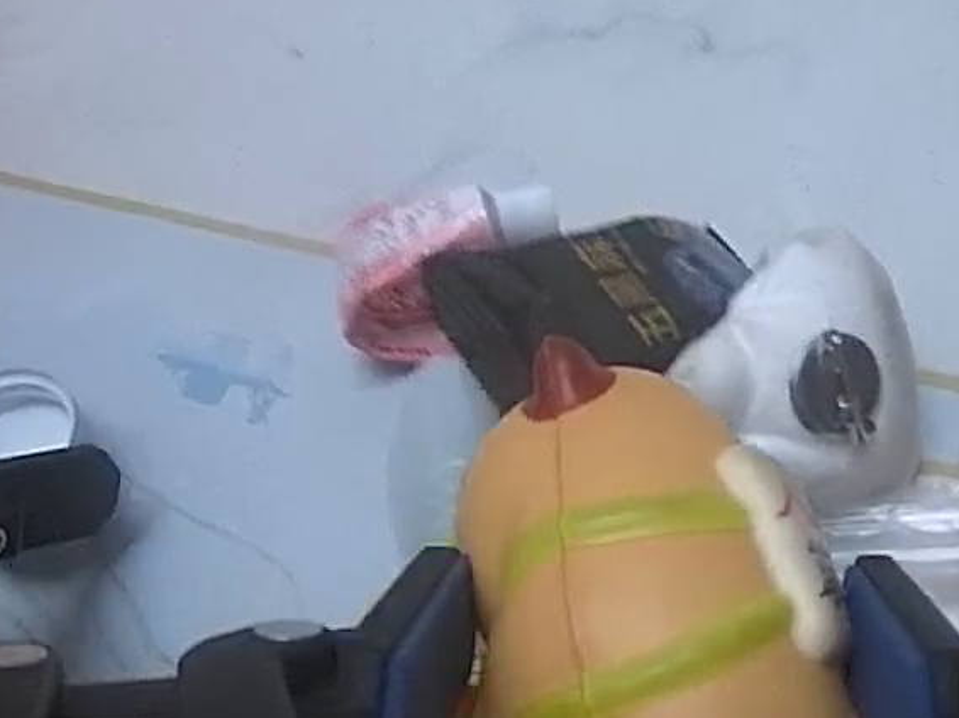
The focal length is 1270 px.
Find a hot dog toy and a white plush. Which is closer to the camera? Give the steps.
Hot dog toy: pixel (666, 637), depth ≈ 12.4 cm
White plush: pixel (827, 375), depth ≈ 21.5 cm
Depths: 12.4 < 21.5
Closer: hot dog toy
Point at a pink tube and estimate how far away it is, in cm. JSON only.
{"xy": [404, 256], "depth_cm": 25.5}
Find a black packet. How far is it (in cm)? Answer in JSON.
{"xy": [607, 298], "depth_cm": 22.9}
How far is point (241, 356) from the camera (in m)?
0.275
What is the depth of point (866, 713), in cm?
12.0
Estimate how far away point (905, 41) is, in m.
0.323
